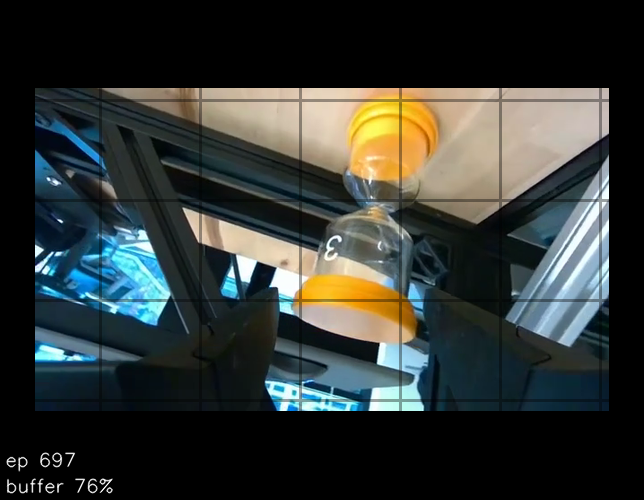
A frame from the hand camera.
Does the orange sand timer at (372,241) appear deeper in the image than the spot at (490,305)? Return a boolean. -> False
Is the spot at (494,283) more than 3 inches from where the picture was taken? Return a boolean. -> True
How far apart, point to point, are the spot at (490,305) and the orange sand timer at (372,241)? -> 4.1 inches
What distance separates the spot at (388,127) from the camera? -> 4.9 inches
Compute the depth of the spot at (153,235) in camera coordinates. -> 5.5 inches
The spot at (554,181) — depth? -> 5.7 inches
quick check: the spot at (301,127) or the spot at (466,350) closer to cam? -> The spot at (466,350)
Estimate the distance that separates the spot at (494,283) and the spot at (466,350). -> 4.4 inches
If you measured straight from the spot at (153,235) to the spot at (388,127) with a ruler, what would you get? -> 4.7 inches
